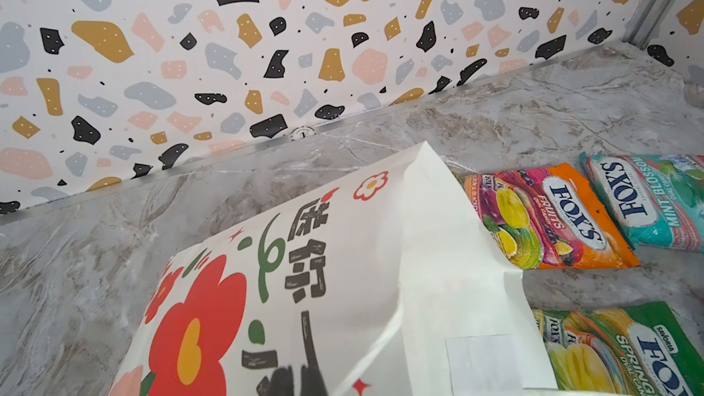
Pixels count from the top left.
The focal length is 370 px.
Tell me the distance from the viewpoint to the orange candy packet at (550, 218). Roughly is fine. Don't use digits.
Three hundred ninety-nine millimetres
